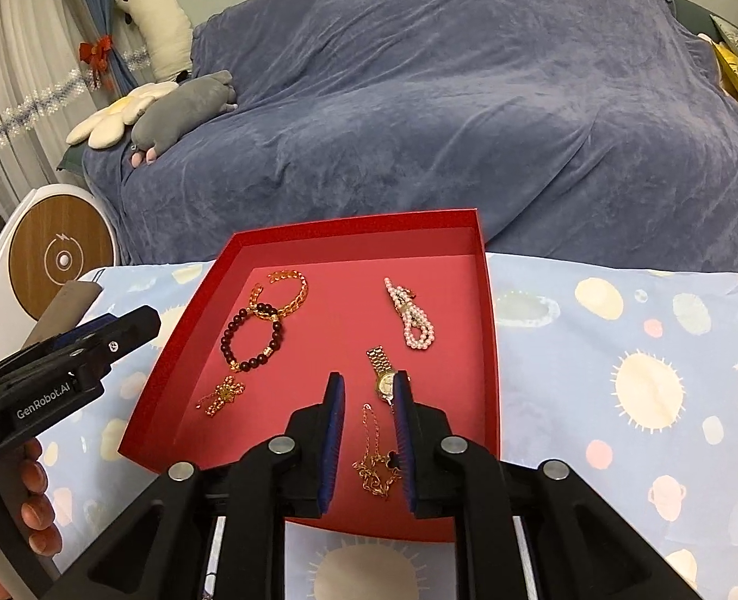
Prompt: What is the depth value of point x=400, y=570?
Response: 14.1 centimetres

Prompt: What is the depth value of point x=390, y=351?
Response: 24.5 centimetres

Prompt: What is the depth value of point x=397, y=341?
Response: 25.0 centimetres

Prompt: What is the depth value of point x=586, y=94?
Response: 56.1 centimetres

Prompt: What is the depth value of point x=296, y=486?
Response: 6.5 centimetres

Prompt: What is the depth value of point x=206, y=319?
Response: 27.9 centimetres

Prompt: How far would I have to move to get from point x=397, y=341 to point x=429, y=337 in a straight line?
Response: 2.7 centimetres

